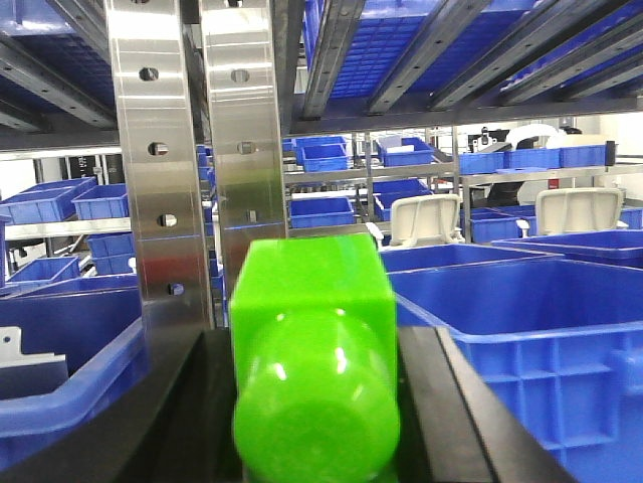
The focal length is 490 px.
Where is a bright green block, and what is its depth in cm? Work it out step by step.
Pixel: (313, 302)
Edges: (235, 362), (395, 357)
Size in the image = √((395 - 235)² + (362 - 357)²) = 160 px
Physical size ≈ 2.9 cm
Depth = focal length × physical size / size in the image = 490 × 2.9 / 160 = 8.9 cm
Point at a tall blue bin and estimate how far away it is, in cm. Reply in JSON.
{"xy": [564, 364], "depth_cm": 33.7}
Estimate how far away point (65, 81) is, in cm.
71.4
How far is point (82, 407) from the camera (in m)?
0.225
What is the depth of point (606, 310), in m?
0.681
